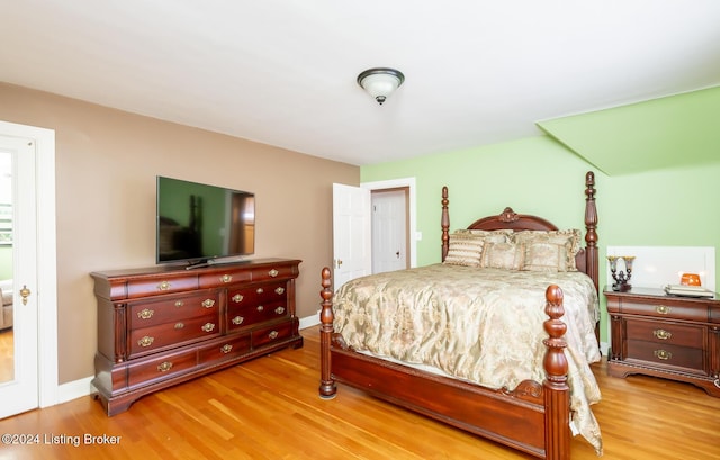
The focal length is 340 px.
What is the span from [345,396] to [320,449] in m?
0.66

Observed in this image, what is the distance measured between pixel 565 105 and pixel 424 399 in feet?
8.74

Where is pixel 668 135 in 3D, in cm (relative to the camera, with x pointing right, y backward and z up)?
(268, -299, 82)

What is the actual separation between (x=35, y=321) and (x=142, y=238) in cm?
95

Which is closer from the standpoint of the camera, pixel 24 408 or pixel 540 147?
pixel 24 408

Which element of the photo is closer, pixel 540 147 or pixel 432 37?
pixel 432 37

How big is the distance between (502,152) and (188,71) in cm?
344

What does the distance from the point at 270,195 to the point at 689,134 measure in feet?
13.6

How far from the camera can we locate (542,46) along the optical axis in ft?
6.68

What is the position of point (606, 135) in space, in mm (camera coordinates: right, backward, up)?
(2302, -3207, 881)

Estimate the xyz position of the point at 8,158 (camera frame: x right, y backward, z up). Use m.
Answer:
(-2.58, -2.53, 0.53)

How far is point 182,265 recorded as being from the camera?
3.36m

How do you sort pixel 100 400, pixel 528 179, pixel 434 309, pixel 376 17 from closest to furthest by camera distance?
pixel 376 17
pixel 434 309
pixel 100 400
pixel 528 179

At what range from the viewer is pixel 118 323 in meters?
2.58

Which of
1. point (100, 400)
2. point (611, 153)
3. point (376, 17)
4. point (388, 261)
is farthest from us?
point (388, 261)

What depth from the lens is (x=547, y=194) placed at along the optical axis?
3.88m

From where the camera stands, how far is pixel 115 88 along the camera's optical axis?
101 inches

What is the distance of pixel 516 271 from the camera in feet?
11.0

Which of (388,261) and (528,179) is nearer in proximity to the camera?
(528,179)

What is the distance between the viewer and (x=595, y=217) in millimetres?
3498

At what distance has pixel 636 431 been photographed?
218 centimetres

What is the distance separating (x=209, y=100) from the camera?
2824 mm

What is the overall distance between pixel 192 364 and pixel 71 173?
185 cm
